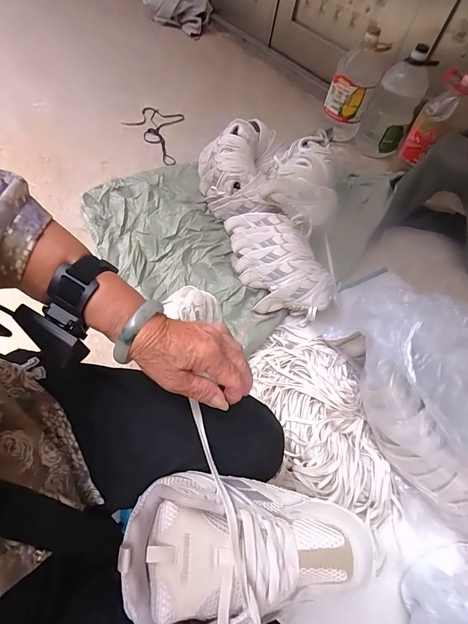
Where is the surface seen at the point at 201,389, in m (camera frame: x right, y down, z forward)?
(-0.031, 0.069, 0.301)

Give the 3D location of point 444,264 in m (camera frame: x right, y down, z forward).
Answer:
(0.632, -0.142, 1.098)

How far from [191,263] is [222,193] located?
24.8cm

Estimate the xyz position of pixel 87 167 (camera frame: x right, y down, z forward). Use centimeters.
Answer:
(-55.5, -54.0, 125.3)

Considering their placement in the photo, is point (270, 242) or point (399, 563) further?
point (270, 242)

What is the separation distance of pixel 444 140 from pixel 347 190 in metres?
0.293

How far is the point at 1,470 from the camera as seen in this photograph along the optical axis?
9.35 inches

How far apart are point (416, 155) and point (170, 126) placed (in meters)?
0.934

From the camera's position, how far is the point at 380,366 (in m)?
0.634

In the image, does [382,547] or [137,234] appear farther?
[137,234]

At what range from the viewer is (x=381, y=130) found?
53.47 inches

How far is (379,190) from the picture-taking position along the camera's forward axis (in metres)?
1.140

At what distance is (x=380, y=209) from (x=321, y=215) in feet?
1.012

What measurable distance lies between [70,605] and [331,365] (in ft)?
2.153

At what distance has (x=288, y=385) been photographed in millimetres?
749

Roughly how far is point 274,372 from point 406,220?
0.789 meters

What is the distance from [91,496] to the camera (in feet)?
1.041

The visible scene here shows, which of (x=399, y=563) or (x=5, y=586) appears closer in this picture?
(x=5, y=586)

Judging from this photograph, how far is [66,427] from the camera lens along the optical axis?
1.034 feet

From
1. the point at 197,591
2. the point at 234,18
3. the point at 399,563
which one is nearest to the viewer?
the point at 197,591

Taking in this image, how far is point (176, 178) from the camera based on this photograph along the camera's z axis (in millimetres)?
1183

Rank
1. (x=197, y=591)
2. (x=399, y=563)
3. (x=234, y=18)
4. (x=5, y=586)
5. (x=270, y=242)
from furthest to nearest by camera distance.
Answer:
(x=234, y=18), (x=270, y=242), (x=399, y=563), (x=197, y=591), (x=5, y=586)

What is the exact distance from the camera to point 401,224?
121.9cm
